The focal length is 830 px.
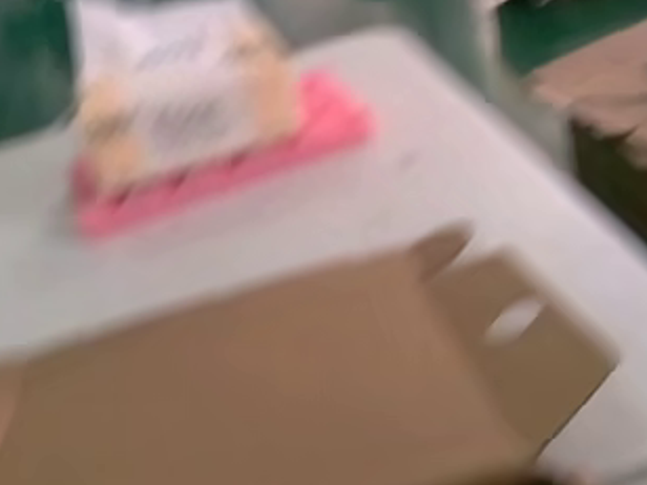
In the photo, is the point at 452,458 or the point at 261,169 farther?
the point at 261,169

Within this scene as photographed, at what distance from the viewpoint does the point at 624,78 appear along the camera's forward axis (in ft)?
4.628

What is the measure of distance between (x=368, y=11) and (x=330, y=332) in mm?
2493

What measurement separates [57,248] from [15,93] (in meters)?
2.814

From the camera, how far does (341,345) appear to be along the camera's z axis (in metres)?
0.402

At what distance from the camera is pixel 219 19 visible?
0.617 metres

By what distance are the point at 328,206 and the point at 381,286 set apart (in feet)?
0.387

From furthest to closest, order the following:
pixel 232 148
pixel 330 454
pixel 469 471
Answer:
1. pixel 232 148
2. pixel 330 454
3. pixel 469 471

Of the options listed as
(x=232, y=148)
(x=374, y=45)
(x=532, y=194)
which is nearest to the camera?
(x=532, y=194)

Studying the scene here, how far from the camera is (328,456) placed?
32.5 centimetres

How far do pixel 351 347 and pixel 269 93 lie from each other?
23.9 cm

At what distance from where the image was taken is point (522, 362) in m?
0.340

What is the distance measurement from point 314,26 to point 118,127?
232.5cm

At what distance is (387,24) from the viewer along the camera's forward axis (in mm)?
2613

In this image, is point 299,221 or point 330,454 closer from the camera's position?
point 330,454

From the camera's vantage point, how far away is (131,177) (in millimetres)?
578

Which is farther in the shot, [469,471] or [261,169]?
[261,169]

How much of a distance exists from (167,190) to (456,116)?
219 millimetres

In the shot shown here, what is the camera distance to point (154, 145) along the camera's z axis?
571mm

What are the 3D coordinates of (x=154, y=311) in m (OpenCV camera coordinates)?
(-0.103, 0.042, 0.497)

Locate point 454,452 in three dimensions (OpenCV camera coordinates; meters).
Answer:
(0.046, 0.076, 0.308)

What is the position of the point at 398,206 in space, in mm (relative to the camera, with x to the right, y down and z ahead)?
(46, -23, 534)

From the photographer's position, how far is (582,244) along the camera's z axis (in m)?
0.458
